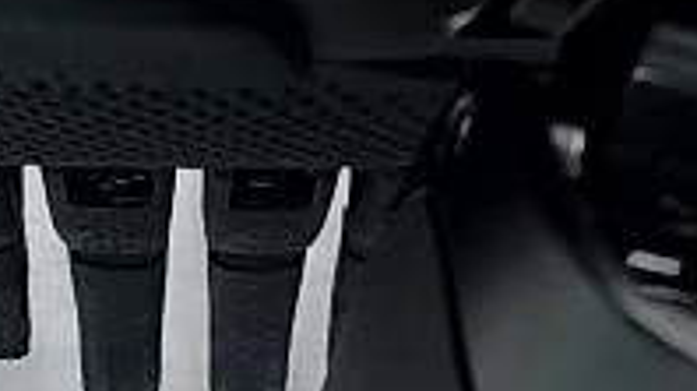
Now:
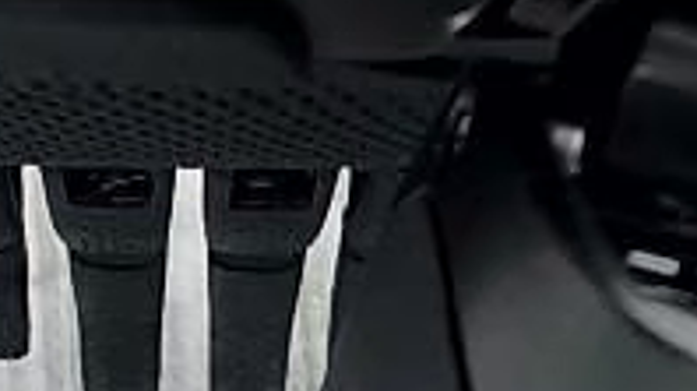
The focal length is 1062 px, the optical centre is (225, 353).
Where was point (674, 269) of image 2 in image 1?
on the gripper
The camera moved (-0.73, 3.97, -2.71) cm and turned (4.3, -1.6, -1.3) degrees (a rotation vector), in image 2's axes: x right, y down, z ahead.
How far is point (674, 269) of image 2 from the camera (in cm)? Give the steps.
Match in image 1: it moves with the camera, so can't triangulate
Depth by eye ≈ 5.5 cm
